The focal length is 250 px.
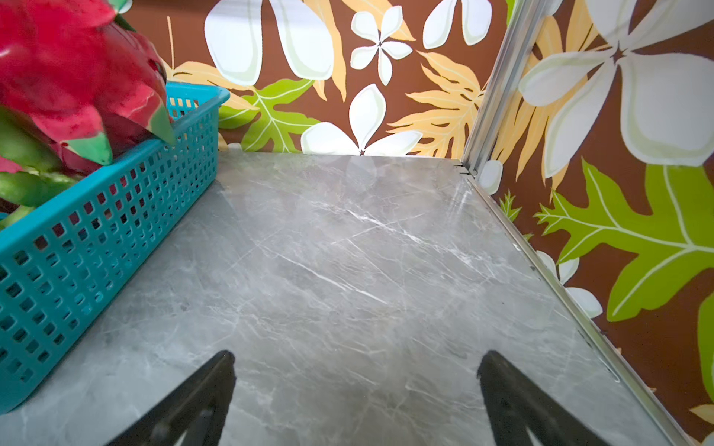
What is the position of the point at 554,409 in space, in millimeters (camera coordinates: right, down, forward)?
(53, 46, 66)

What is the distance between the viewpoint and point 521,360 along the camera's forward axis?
0.672ft

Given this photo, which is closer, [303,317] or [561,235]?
[303,317]

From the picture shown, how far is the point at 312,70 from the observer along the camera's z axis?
399mm

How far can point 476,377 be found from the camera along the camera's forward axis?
19.3 cm

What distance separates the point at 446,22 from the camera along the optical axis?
14.75 inches

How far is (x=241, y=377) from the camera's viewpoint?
180mm

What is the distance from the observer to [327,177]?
0.390 m

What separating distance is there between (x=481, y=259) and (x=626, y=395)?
14.3 cm

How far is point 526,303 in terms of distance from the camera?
24.7cm

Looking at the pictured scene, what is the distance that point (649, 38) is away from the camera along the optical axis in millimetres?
239

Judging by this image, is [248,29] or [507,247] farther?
[248,29]

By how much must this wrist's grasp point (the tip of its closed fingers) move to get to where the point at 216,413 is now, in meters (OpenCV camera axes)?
(-0.048, 0.009, -0.011)

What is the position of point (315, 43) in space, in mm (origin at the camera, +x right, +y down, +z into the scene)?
(-61, -253, 378)

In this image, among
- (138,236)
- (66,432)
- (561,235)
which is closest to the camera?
(66,432)

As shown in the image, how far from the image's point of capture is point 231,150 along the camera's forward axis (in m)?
0.464

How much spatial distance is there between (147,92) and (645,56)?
44.0 centimetres

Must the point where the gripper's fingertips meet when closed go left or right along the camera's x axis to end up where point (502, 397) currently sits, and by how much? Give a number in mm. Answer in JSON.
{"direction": "right", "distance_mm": 47}

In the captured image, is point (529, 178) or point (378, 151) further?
point (378, 151)

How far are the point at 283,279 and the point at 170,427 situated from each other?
0.597ft

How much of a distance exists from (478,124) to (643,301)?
0.332 meters

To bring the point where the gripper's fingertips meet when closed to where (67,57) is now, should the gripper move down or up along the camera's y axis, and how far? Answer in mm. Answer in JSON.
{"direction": "up", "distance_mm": 137}

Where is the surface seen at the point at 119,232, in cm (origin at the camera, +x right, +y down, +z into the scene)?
(-18.7, 0.8, 19.7)

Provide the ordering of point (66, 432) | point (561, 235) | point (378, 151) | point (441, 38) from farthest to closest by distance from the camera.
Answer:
1. point (378, 151)
2. point (441, 38)
3. point (561, 235)
4. point (66, 432)

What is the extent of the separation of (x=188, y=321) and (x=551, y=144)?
0.468 m

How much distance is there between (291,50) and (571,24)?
0.378m

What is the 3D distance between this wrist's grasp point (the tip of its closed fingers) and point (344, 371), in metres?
0.108
